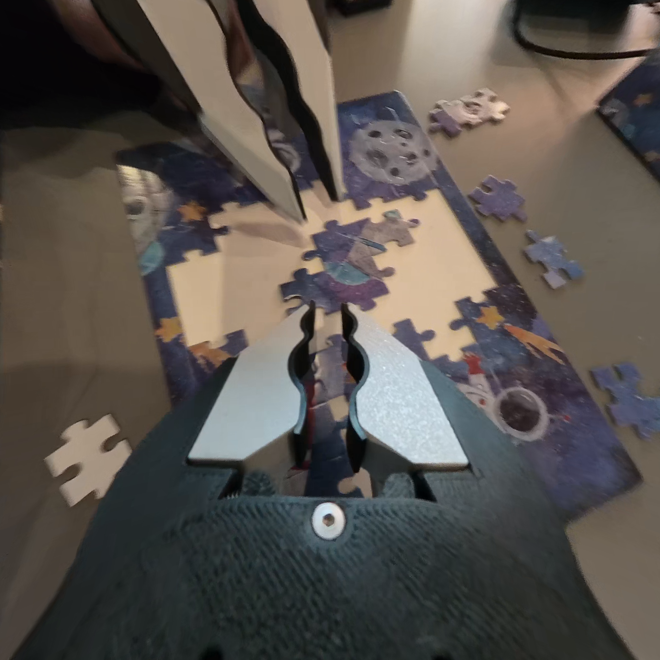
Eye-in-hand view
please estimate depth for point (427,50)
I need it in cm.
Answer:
24.0 cm from the camera.
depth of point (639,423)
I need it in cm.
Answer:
It's 15.3 cm away.
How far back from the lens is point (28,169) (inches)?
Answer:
7.2 in from the camera.
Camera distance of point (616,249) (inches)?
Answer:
Roughly 7.4 in from the viewpoint.
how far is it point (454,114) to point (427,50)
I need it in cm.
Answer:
Approximately 7.8 cm.
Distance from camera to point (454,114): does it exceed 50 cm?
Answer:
no
